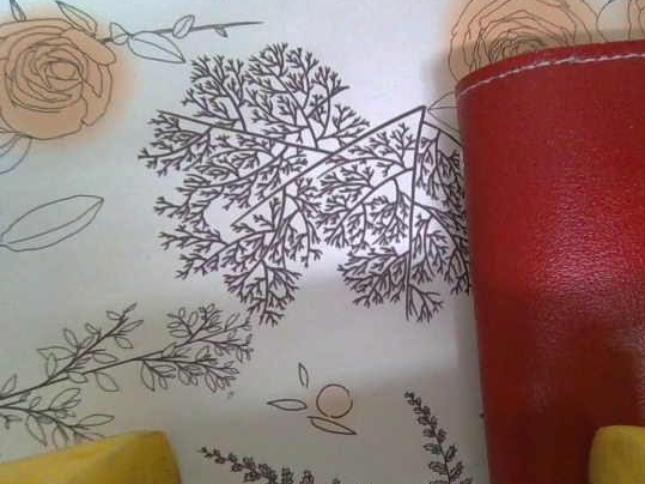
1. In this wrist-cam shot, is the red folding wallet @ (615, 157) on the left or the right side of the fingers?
Right
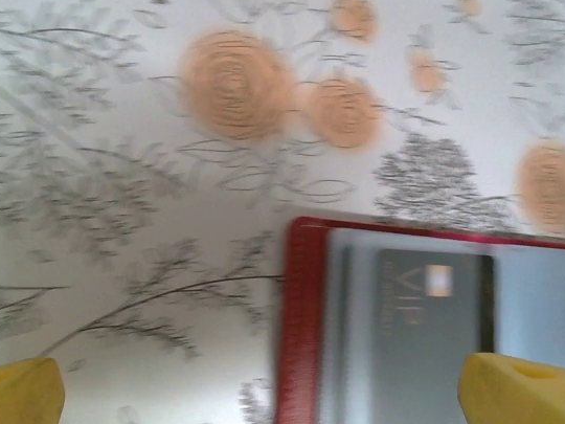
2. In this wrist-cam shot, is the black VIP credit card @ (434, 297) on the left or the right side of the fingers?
Right
